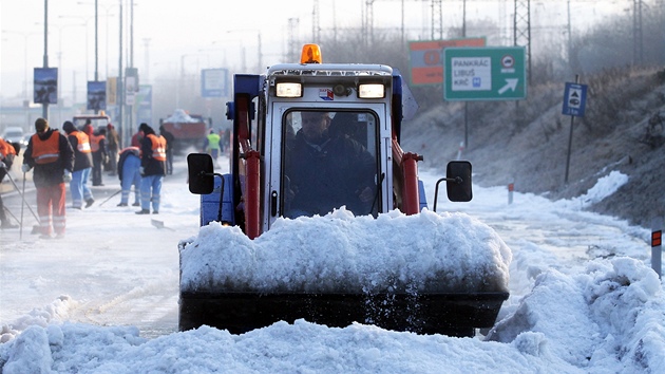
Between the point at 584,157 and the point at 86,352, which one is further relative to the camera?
the point at 584,157

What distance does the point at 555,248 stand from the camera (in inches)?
643

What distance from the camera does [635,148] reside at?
25.7 metres

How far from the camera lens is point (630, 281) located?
718 cm

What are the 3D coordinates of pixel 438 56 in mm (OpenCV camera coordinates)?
(5765, -7084, 59188)

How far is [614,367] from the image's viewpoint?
6.29 m

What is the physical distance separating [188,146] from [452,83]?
992 inches

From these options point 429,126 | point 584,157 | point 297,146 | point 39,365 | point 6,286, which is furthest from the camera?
point 429,126

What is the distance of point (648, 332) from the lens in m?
6.26

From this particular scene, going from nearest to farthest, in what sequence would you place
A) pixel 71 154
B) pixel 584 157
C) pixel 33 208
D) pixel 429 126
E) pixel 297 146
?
1. pixel 297 146
2. pixel 71 154
3. pixel 33 208
4. pixel 584 157
5. pixel 429 126

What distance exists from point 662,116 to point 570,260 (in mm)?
11163

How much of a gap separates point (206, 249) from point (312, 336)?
2.81 feet

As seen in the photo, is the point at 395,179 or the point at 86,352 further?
the point at 395,179

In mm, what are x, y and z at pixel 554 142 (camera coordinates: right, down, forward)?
(7147, -1443, 35031)

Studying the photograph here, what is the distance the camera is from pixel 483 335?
7.99 m

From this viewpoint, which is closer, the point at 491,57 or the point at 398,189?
the point at 398,189

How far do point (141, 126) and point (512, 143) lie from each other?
22.0 metres

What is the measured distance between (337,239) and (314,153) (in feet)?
5.18

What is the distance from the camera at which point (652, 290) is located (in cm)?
701

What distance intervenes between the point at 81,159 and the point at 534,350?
18338 mm

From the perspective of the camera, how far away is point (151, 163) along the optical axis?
2216cm

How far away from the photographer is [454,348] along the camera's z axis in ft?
19.7

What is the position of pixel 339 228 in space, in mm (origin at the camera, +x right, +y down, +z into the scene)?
(41, 248, 6488)
